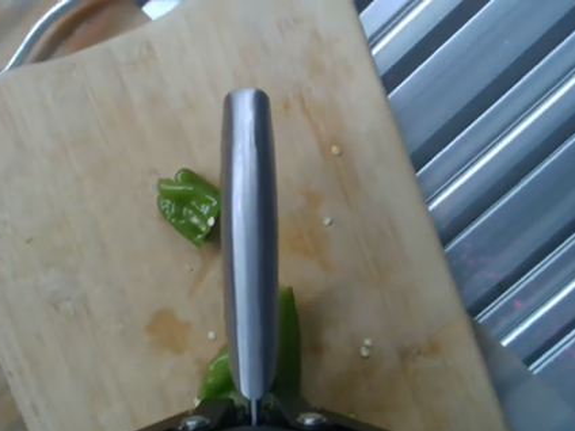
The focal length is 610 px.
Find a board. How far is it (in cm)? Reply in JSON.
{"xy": [45, 149], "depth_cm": 31.4}
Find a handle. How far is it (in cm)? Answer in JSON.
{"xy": [250, 221], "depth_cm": 15.5}
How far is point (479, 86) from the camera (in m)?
0.314
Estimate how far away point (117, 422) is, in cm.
32.5
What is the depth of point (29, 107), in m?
0.313
